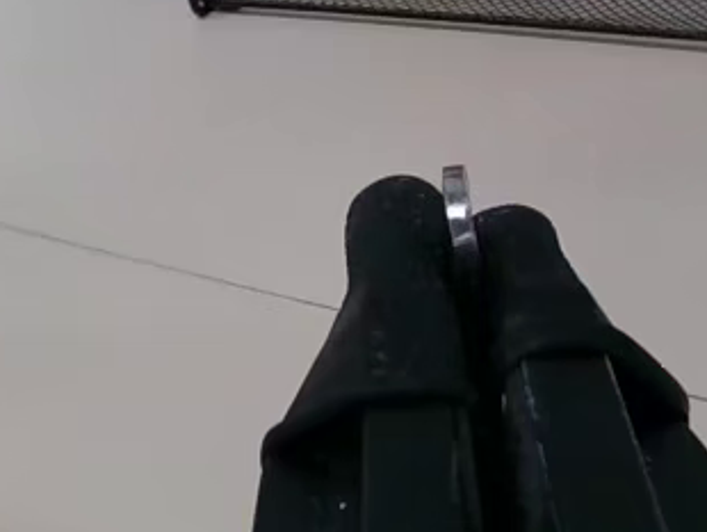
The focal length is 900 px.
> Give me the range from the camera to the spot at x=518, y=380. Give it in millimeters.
68 mm
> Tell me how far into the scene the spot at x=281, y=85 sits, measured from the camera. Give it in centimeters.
35.3 cm
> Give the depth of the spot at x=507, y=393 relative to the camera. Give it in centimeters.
6.9 cm
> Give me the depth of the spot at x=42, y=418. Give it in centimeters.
24.7 cm
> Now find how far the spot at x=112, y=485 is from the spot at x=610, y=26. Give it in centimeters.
24.5 cm
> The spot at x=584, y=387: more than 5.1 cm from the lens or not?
yep
